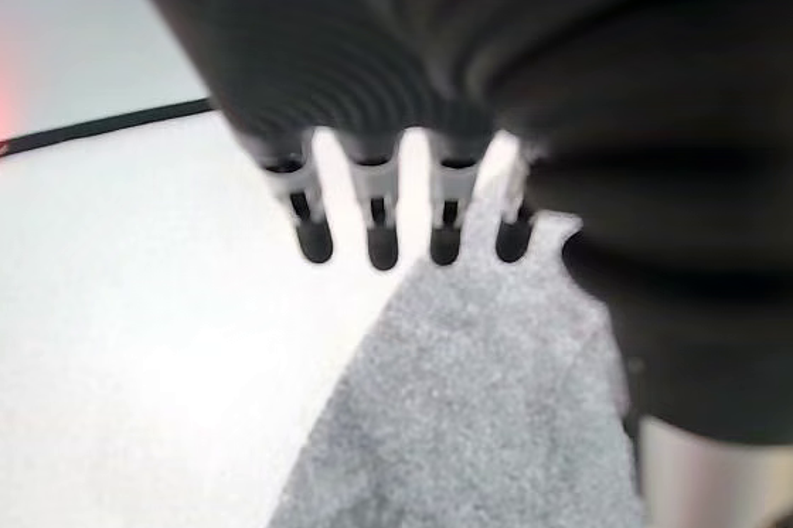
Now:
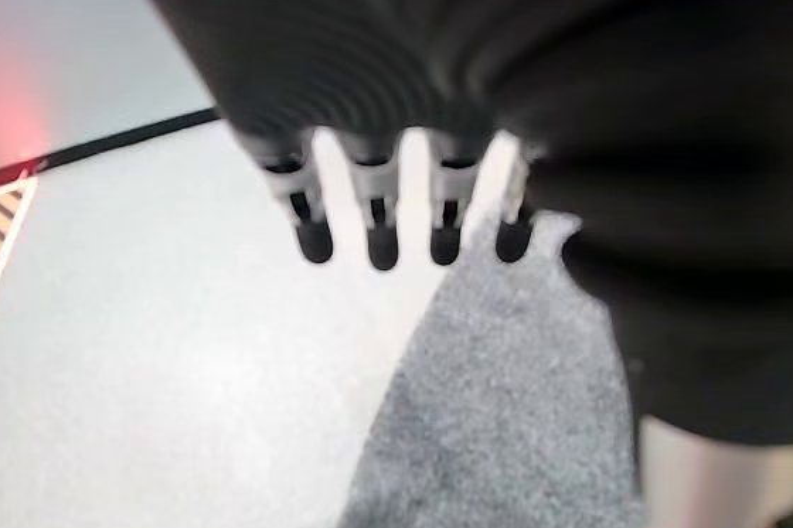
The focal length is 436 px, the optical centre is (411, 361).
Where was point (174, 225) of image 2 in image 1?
[131, 219]
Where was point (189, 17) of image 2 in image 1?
on the gripper
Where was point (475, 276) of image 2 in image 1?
[427, 288]
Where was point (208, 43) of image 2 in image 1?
on the gripper
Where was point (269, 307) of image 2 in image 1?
[218, 307]
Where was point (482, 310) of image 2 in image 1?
[431, 322]
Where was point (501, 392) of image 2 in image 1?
[442, 404]
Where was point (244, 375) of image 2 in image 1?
[185, 375]
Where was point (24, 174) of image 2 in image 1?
out of view
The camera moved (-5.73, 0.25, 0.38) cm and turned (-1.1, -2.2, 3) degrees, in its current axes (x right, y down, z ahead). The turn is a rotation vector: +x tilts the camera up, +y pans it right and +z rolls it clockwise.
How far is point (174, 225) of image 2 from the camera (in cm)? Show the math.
In image 1: (131, 219)
Lens distortion: small
Without the rotation = (131, 219) rotated by (1.1, 2.2, -3) degrees = (145, 227)
Parallax in x = 145 − 174 = -29 px
Pixels from centre = 145 − 411 = -266 px
Depth = (focal length × move right − pixels from centre × move ahead) / parallax = (436 × (-5.73) − (-266) × 0.38) / (-29) = (-2498.28 − (-101.08)) / (-29) = -2397.2 / (-29) = 82.7 cm
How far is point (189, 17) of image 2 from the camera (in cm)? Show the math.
In image 1: it moves with the camera, so can't triangulate
Depth by eye ≈ 6.0 cm
